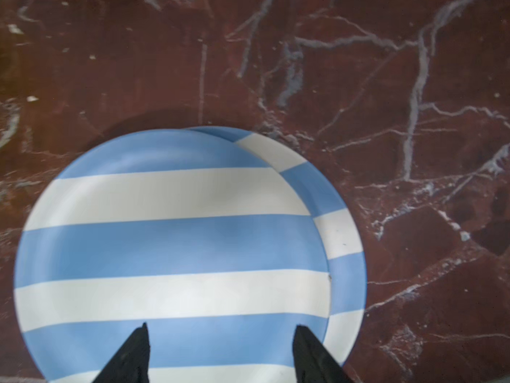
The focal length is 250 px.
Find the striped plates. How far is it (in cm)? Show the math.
Pixel: (172, 249)
Opposite edges: (14, 273), (366, 273)
Span in pixels = 366 - 14 = 352 px
Actual span ≈ 22.5 cm
Distance from the camera = focal length * actual span / span in pixels = 250 * 22.5 / 352 = 16.0 cm
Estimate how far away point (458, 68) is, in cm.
14.9
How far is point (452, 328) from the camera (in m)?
0.17
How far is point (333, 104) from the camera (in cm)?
15.5
